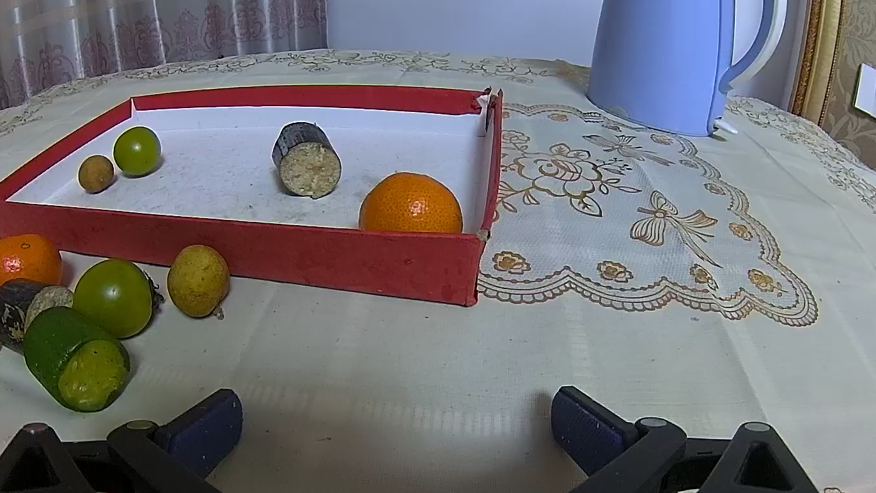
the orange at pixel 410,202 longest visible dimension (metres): 0.04
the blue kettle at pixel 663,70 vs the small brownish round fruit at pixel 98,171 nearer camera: small brownish round fruit
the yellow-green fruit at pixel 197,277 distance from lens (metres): 0.18
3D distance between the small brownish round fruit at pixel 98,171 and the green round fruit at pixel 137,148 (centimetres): 3
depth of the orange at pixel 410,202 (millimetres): 190
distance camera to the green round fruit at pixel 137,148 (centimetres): 28
